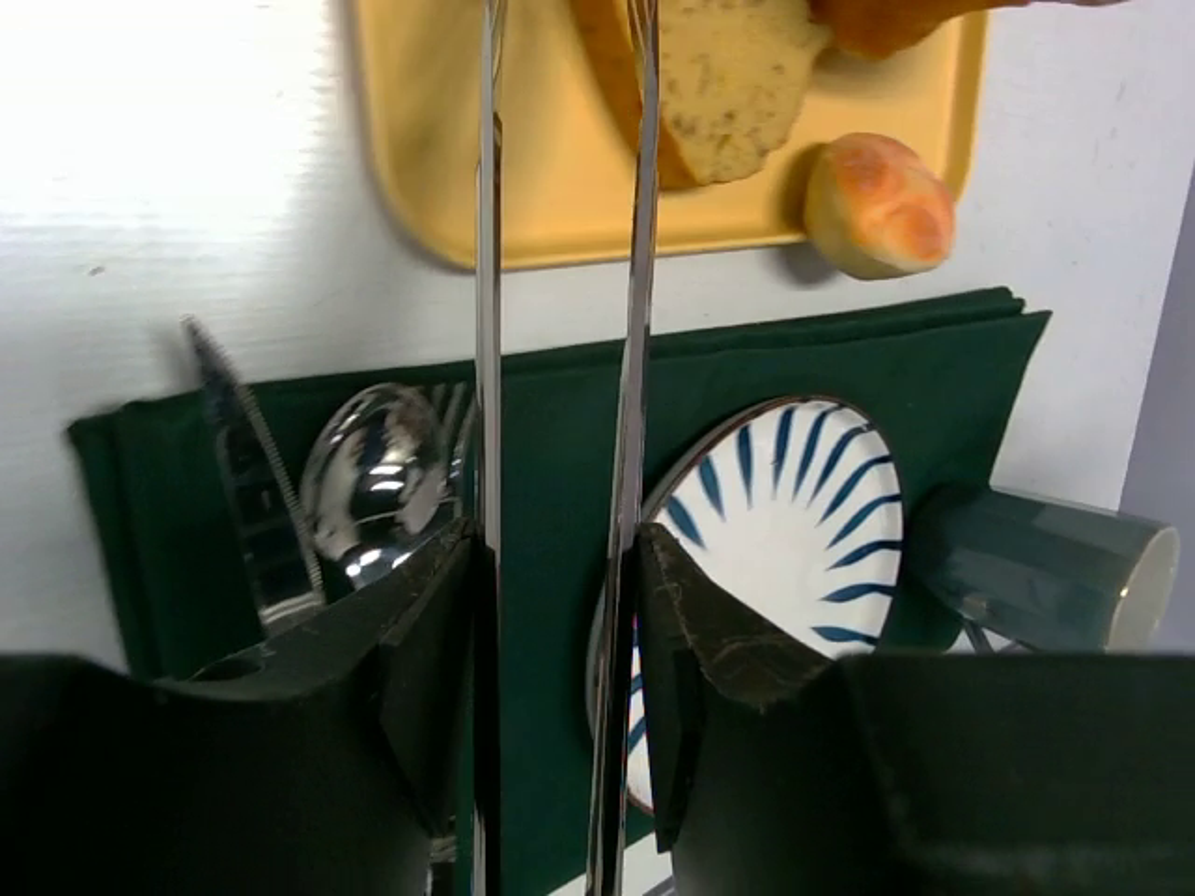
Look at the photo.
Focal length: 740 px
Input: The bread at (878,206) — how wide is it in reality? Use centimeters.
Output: The bread at (878,206): about 6.0 centimeters.
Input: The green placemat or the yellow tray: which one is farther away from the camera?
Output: The green placemat, I'd say.
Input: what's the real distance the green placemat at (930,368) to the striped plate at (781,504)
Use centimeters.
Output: Looks like 11.1 centimeters.
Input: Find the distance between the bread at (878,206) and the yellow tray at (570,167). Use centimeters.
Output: My estimate is 12.0 centimeters.
